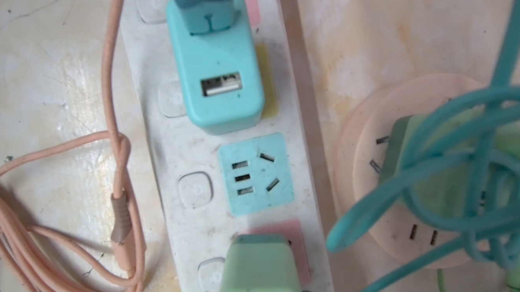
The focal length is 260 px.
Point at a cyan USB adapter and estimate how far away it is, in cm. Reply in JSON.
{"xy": [207, 9], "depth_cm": 6.7}
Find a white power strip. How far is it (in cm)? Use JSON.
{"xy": [204, 225], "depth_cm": 13.1}
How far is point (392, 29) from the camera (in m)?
0.165
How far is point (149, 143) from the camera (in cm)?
12.7
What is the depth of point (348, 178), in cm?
14.2
